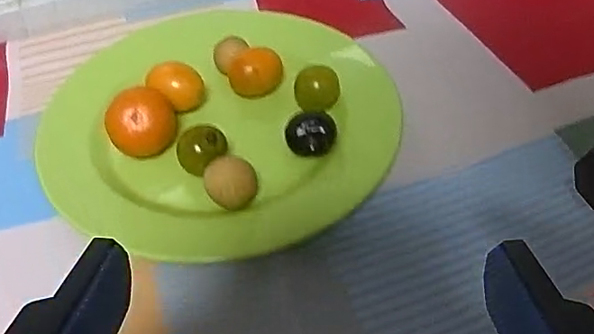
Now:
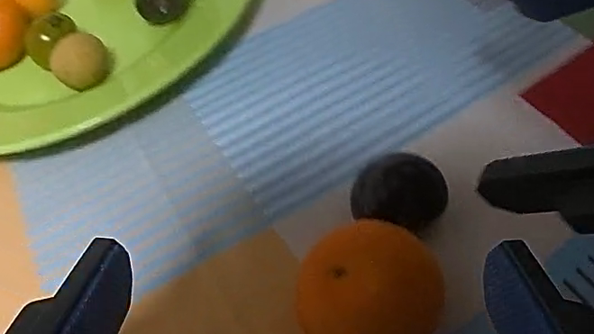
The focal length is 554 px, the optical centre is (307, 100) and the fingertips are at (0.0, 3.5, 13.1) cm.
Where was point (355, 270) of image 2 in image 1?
out of view
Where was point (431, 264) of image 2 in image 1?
out of view
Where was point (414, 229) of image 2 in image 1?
out of view
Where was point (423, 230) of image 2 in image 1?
out of view
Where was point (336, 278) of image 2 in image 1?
out of view
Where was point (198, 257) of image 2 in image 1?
out of view
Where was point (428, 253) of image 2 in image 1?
out of view
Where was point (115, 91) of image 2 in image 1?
[259, 219]
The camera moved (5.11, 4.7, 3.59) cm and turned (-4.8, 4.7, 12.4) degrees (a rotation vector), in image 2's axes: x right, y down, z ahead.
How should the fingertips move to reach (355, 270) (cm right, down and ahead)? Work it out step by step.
Same point in image 1: out of view, so can't triangulate
Depth ~ 13.4 cm
Right of the camera ~ 1.2 cm
Down from the camera ~ 4.3 cm
Offset = (right, down, depth) - fingertips = (1.2, 4.3, 13.4) - (0.0, 3.5, 13.1) = (1.2, 0.8, 0.3) cm
Is that point where the fingertips would close? yes
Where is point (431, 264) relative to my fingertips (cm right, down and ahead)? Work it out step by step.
Same point in image 1: out of view, so can't triangulate
Depth ~ 14.1 cm
Right of the camera ~ 3.3 cm
Down from the camera ~ 4.4 cm
Offset = (right, down, depth) - fingertips = (3.3, 4.4, 14.1) - (0.0, 3.5, 13.1) = (3.3, 0.9, 1.0) cm
Is that point where the fingertips would close? maybe
